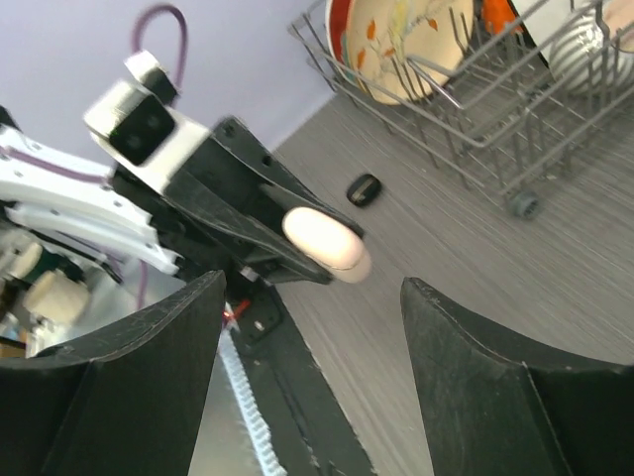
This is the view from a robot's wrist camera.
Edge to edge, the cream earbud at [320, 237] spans 2.5cm.
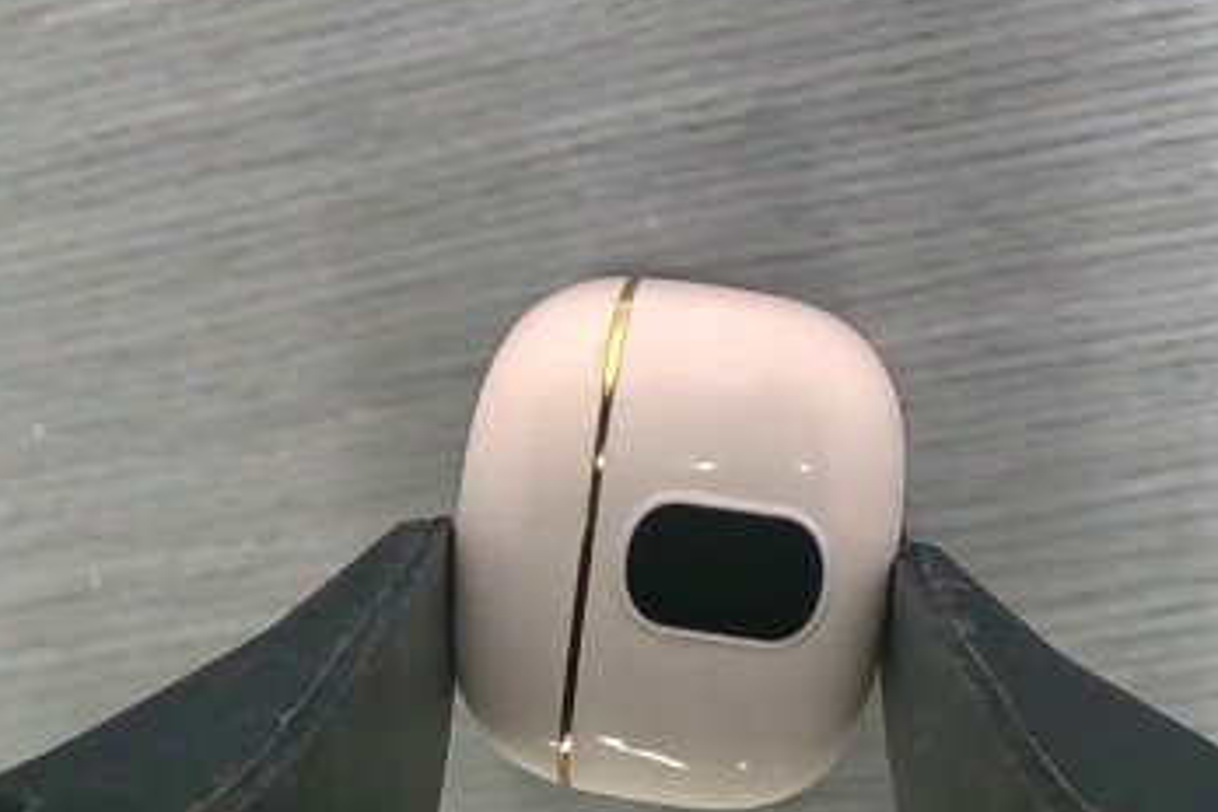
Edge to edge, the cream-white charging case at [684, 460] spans 4.3cm.
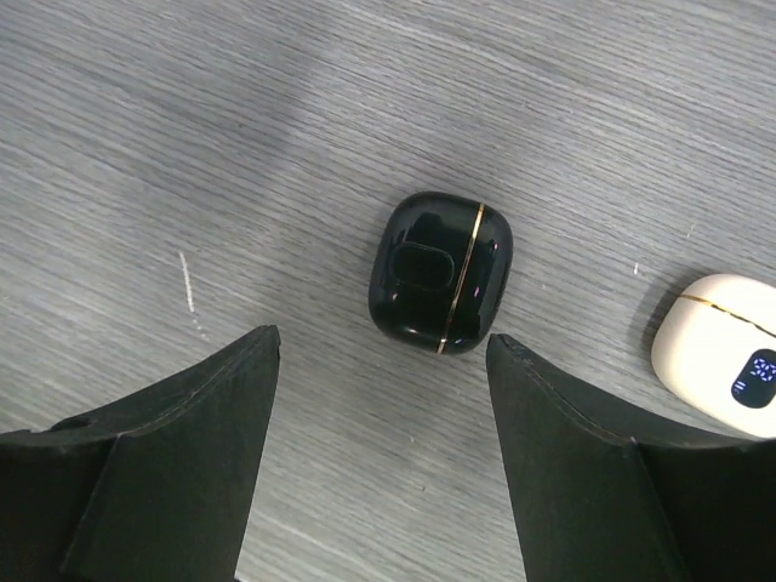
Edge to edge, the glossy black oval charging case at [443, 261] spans 4.3cm.
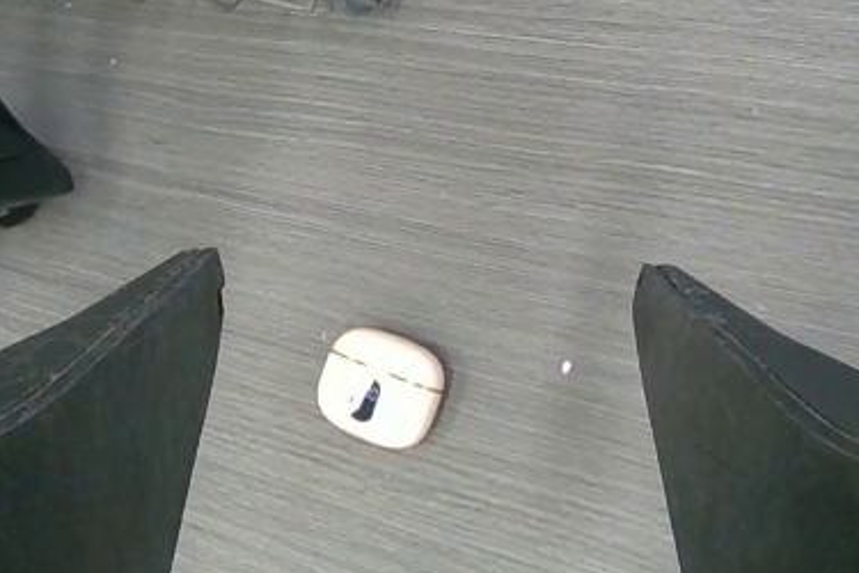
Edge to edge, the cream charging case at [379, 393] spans 5.0cm.
